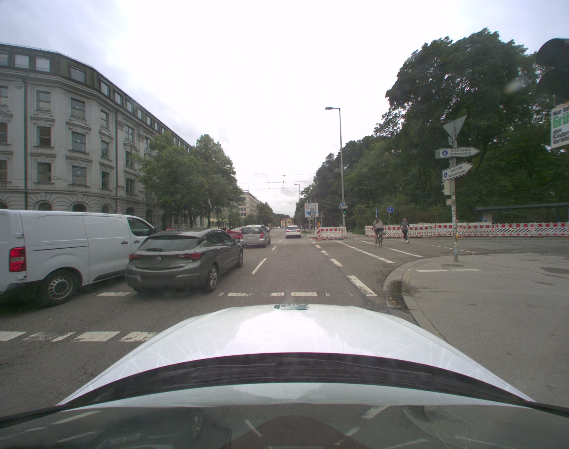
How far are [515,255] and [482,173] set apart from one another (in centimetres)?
2024

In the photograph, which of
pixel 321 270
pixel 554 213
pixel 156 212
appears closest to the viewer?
pixel 321 270

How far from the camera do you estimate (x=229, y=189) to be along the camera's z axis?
42195 mm

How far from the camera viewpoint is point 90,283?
15.8ft

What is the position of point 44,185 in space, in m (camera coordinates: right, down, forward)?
(-28.30, -4.30, 24.69)

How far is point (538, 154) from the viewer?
99.9 ft

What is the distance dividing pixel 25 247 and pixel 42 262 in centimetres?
37

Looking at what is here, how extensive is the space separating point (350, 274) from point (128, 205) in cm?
3777

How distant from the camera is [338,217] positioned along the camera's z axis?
39341mm

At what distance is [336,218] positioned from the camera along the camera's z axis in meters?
39.6

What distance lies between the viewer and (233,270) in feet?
23.5

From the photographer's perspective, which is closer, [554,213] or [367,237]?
[367,237]

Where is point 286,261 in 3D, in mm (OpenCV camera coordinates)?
(-88, 1563, 8772)

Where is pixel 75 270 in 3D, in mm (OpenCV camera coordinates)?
(-4431, 979, 4438)

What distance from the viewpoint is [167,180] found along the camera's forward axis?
27.4m

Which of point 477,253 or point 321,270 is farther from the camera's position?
point 477,253

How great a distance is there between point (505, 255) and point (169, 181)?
1236 inches

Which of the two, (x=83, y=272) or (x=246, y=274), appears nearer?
(x=83, y=272)

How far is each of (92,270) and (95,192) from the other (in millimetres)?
31064

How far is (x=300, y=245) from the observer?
1522 centimetres

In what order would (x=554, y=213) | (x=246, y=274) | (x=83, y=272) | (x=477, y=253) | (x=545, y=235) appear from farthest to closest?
(x=554, y=213)
(x=545, y=235)
(x=477, y=253)
(x=246, y=274)
(x=83, y=272)

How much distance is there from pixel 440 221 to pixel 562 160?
2026 centimetres

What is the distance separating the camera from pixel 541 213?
889 inches
